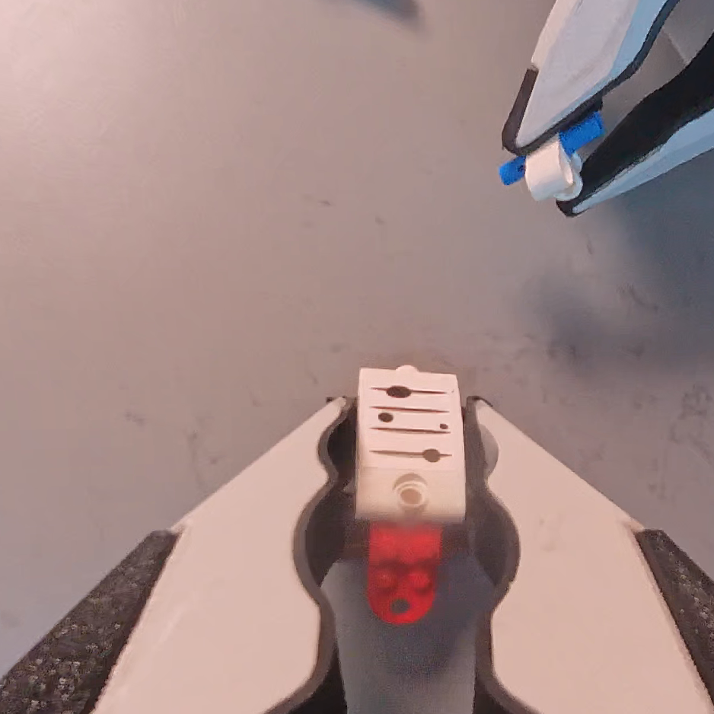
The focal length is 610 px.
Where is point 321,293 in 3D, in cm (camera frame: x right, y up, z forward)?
(-0.8, 1.4, 16.7)

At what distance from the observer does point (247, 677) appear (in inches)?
2.68

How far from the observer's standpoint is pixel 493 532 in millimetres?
101

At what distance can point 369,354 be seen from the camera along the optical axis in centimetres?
16.5

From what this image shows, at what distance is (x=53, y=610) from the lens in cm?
14.1

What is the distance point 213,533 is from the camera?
9.4 cm

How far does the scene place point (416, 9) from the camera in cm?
18.7

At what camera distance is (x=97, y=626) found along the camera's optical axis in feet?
0.255

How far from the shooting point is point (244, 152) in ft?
0.560

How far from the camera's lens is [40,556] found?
0.143 m
